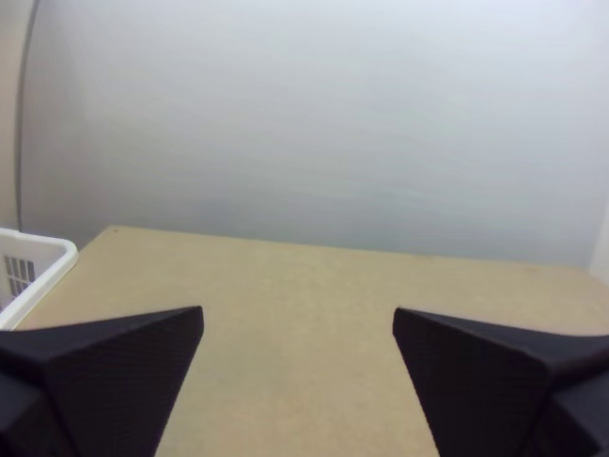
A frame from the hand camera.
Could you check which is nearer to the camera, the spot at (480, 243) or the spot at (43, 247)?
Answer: the spot at (43, 247)
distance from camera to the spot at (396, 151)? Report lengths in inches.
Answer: 26.4 inches
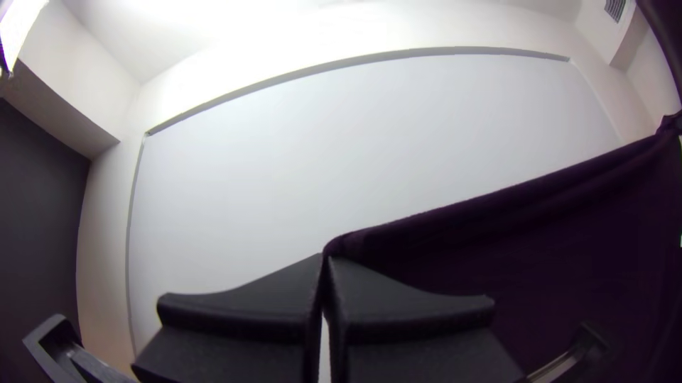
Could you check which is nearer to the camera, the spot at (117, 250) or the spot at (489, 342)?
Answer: the spot at (489, 342)
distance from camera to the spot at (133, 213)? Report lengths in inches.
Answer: 29.2 inches
